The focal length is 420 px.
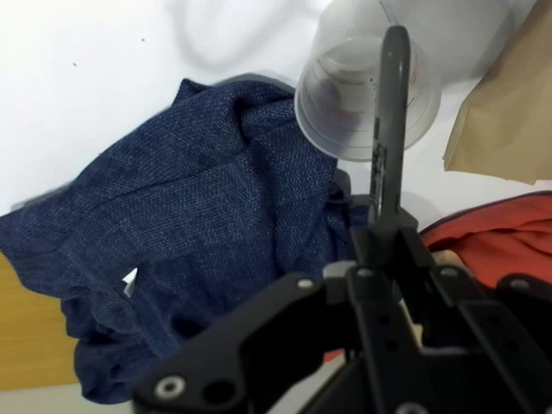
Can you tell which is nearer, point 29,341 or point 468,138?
point 468,138

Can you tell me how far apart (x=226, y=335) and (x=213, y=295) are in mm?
395

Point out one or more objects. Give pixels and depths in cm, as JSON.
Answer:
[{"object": "cup", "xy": [329, 109], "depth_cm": 30.5}, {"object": "pen", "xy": [391, 109], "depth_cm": 15.7}]

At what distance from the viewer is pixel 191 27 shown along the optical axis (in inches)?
14.27

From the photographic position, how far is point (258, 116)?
0.37m

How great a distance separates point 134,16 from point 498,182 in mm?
402

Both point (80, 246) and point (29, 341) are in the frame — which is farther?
point (29, 341)

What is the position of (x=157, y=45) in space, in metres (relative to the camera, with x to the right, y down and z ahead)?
(-0.102, -0.141, 0.377)

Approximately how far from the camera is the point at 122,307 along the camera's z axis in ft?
1.86

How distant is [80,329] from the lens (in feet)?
2.25

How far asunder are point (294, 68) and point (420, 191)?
20.8 cm

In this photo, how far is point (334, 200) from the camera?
16.78 inches

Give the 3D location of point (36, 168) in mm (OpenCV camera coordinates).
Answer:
(-270, -43, 498)

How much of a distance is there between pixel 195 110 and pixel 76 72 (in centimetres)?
12.4

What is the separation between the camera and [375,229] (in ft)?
0.53

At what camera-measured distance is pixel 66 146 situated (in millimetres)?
470

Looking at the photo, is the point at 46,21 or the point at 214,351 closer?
the point at 214,351

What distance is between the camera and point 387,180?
16.0 cm
